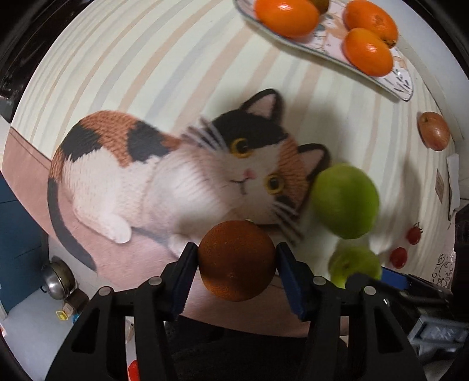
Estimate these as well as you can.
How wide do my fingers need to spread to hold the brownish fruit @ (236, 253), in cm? The span of the brownish fruit @ (236, 253) from edge to edge is 4.6 centimeters.
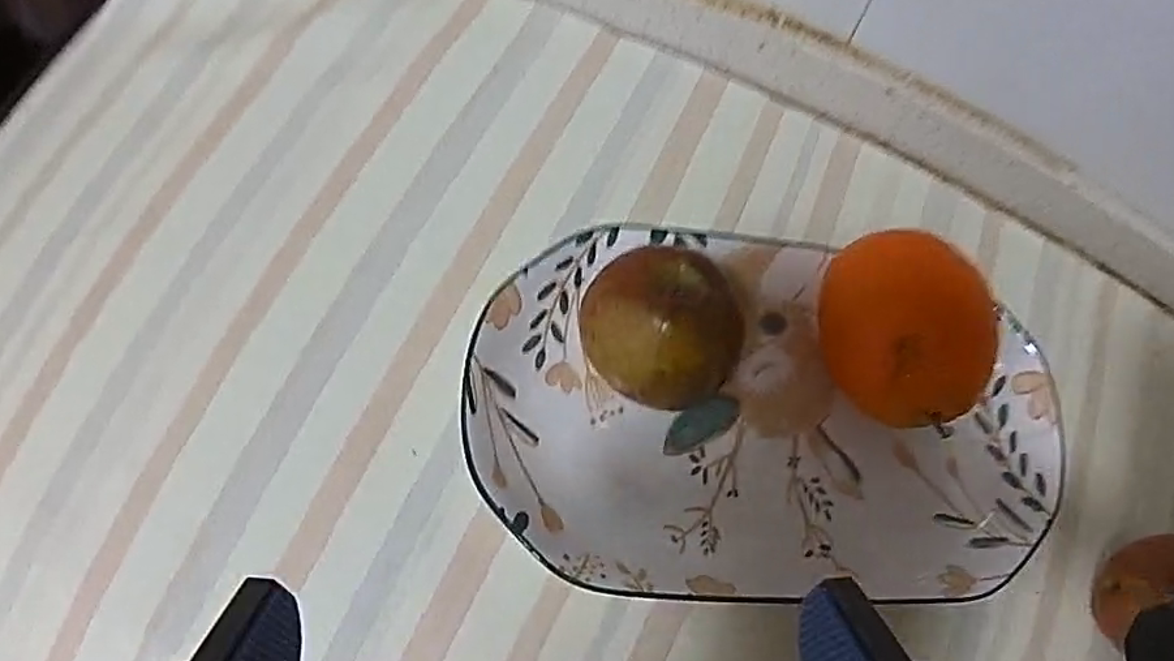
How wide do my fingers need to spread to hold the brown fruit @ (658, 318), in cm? The span of the brown fruit @ (658, 318) from edge to edge is 6.2 centimeters.
